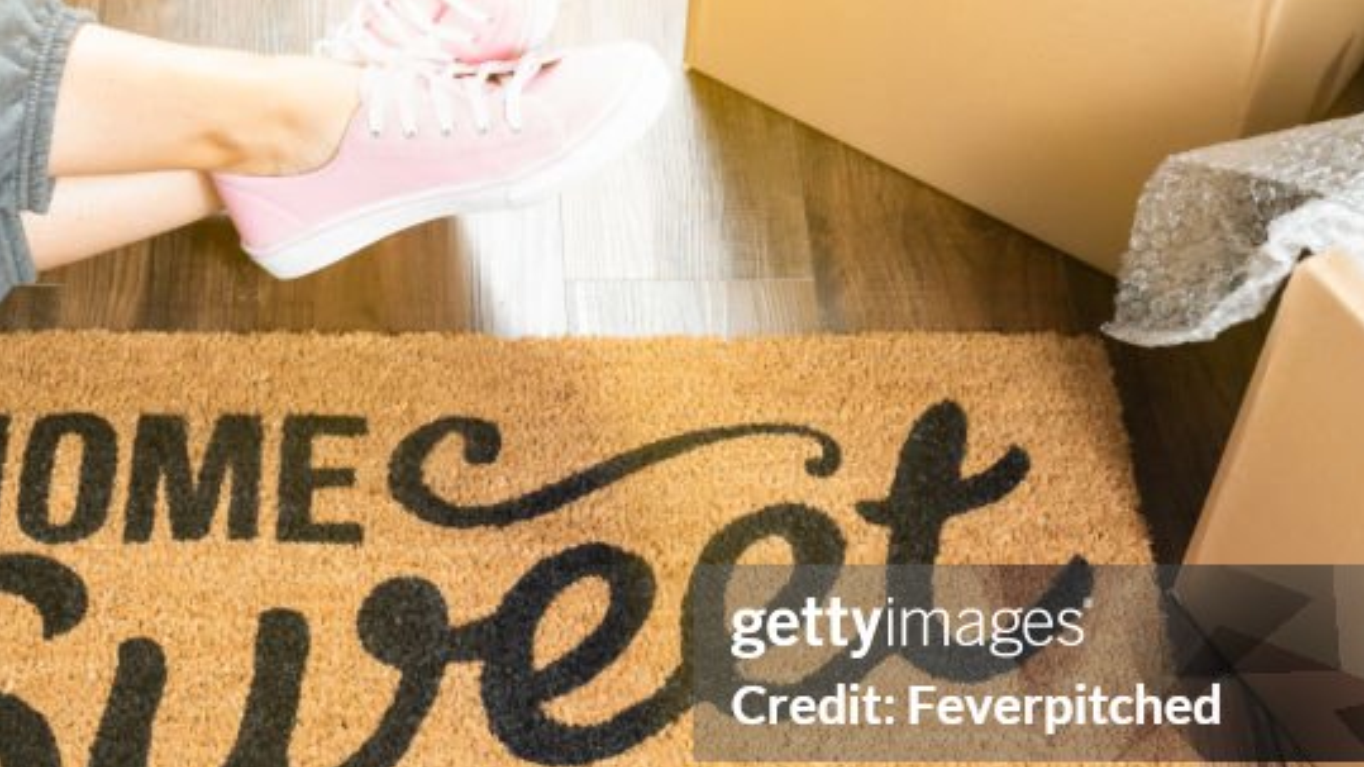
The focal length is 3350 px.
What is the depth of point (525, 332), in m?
1.84
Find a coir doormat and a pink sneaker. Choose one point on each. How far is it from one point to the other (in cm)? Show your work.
Coir doormat: pixel (408, 722), depth ≈ 165.8 cm
Pink sneaker: pixel (454, 150), depth ≈ 176.3 cm
Gap across the image ≈ 29.2 cm
Depth gap = 176.3 - 165.8 = 10.5 cm
Straight-line distance = √(gap across the image² + depth gap²) = √(29.2² + 10.5²) = 31.0 cm
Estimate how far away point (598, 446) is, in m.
1.77
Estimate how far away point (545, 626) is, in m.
1.69
